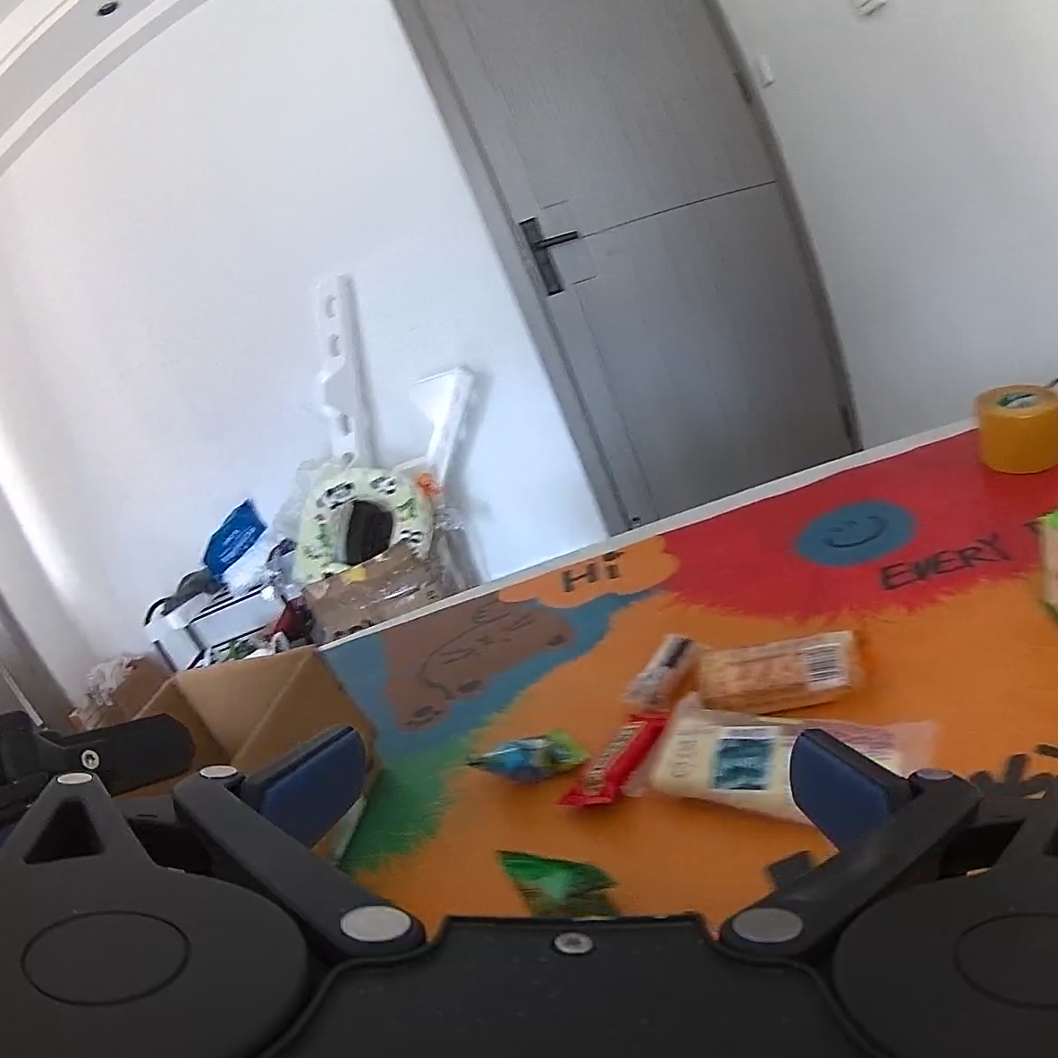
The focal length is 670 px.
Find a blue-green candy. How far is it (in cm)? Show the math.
Pixel: (528, 753)
Opposite edges: (479, 769), (582, 751)
Span in pixels = sqrt((582 - 479)^2 + (769 - 751)^2) = 105 px
True span ≈ 5.7 cm
Distance from the camera = focal length * true span / span in pixels = 670 * 5.7 / 105 = 36.4 cm
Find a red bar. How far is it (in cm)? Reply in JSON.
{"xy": [613, 761], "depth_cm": 32.3}
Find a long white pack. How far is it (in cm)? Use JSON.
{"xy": [733, 761], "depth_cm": 28.6}
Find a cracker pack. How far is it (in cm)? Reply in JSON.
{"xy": [779, 670], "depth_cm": 33.2}
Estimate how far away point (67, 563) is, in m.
2.10
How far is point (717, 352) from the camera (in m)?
1.84
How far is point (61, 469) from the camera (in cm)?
192.7
